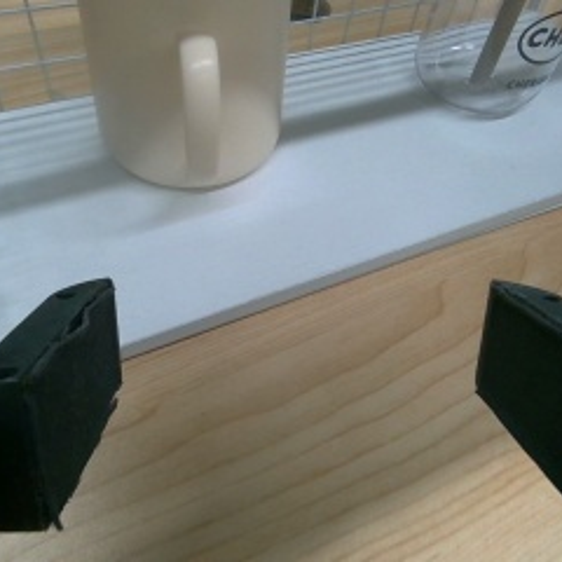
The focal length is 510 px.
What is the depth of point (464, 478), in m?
0.177
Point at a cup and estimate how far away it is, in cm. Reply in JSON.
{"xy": [495, 40], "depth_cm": 23.8}
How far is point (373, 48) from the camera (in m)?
0.311
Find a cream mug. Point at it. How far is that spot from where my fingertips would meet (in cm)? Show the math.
Where the fingertips would meet: at (291, 315), depth ≈ 11.4 cm
Cream mug: at (188, 55), depth ≈ 15.3 cm
Ahead = object depth - fingertip depth = 15.3 - 11.4 = 3.9 cm
Right of the fingertips ≈ -2.8 cm
Down from the fingertips ≈ -7.6 cm
Straight-line distance = √(ahead² + right² + down²) = √(3.9² + (-2.8)² + (-7.6)²) = 9.0 cm
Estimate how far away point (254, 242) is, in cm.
21.4
